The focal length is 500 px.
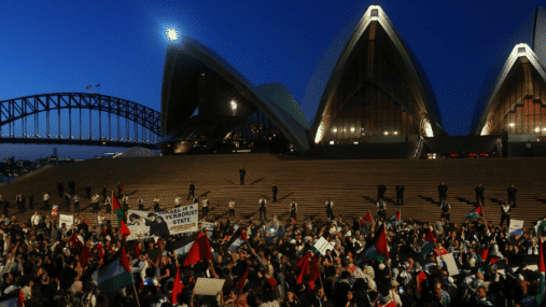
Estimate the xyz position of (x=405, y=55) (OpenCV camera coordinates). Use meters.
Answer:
(11.10, -8.20, 43.06)

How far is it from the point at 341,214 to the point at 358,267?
1352cm

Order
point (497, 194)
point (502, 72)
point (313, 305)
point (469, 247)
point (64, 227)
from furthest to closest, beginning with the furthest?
point (502, 72), point (497, 194), point (64, 227), point (469, 247), point (313, 305)

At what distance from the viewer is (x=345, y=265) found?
8.11 metres

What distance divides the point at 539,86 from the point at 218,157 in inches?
1139

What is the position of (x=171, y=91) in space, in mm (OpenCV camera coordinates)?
(-9834, -6030, 48694)

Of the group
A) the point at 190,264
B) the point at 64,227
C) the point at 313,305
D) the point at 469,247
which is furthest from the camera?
the point at 64,227

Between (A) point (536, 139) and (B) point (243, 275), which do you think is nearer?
(B) point (243, 275)

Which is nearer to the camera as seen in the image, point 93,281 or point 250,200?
point 93,281

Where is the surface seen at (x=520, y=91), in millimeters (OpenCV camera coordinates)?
(21658, -5428, 45066)

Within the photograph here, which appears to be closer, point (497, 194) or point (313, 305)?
point (313, 305)

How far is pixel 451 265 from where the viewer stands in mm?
7801

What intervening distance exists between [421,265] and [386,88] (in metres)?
40.8

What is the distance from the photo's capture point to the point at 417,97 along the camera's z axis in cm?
4689

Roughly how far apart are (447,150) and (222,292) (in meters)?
37.2

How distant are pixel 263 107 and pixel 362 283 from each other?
35854 millimetres

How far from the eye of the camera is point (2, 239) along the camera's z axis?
510 inches

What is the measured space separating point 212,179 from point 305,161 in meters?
6.01

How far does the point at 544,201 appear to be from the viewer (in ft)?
67.1

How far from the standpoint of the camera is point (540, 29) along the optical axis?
45.2 meters

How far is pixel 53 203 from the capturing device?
2914 centimetres

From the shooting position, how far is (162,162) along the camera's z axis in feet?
115

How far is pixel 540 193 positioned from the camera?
70.0ft
